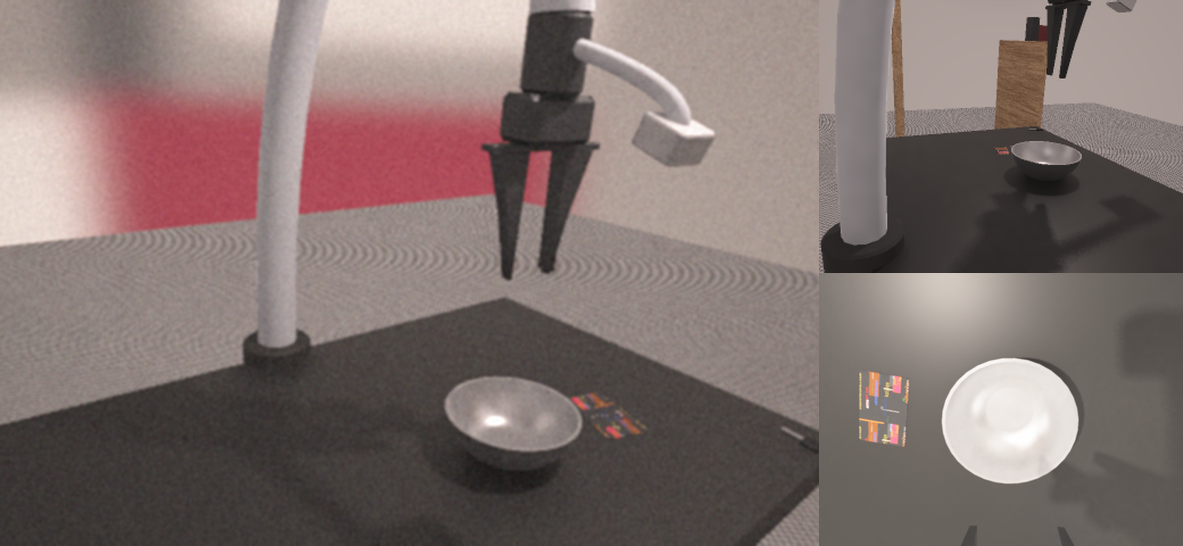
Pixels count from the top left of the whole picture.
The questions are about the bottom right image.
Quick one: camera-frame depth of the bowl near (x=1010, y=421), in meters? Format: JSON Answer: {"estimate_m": 0.335}
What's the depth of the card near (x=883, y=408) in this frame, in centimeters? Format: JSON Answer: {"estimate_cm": 33.7}
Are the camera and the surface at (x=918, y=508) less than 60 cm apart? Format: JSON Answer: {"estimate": true}
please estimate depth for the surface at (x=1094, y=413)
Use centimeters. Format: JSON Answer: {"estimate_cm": 33.3}
